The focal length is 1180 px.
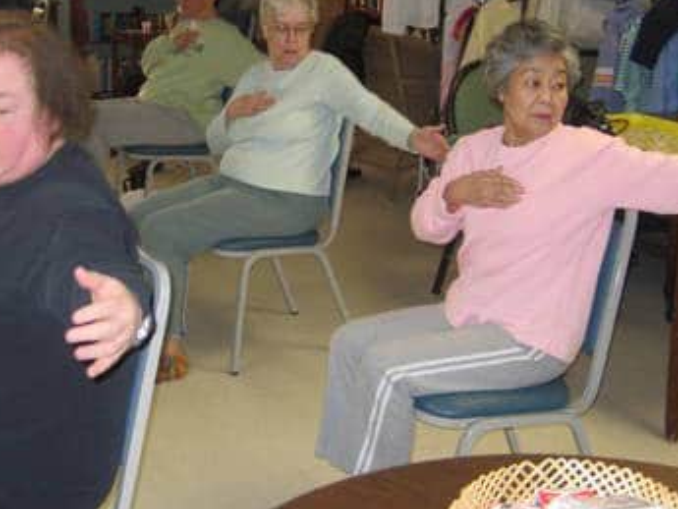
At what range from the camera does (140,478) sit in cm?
292

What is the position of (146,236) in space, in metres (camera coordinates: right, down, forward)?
(-0.57, -0.05, 3.46)

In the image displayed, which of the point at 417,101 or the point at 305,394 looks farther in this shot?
the point at 417,101

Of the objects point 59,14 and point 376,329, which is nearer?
point 376,329

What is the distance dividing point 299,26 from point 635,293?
184cm

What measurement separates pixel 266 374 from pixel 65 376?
6.56 feet

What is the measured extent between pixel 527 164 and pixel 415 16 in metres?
3.67

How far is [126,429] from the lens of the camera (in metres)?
1.82

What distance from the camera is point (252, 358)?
376cm

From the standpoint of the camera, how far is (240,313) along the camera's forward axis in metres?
3.55

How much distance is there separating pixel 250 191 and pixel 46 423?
191 cm

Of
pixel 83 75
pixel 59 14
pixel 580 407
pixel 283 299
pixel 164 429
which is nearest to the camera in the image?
pixel 83 75

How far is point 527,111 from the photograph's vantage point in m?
2.43

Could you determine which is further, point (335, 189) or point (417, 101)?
point (417, 101)

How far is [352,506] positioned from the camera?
153cm

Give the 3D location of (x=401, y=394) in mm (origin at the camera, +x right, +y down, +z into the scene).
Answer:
(120, 266, 2282)

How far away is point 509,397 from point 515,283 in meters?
0.22

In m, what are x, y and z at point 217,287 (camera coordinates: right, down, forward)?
(-0.46, 0.12, 4.43)

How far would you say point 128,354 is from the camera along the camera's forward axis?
1.74 metres

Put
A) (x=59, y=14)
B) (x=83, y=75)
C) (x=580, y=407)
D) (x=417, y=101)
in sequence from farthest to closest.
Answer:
(x=59, y=14) > (x=417, y=101) > (x=580, y=407) > (x=83, y=75)

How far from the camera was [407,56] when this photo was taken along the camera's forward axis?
597cm

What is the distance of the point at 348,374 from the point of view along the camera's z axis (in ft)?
7.88

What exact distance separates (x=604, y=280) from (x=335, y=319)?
6.08ft
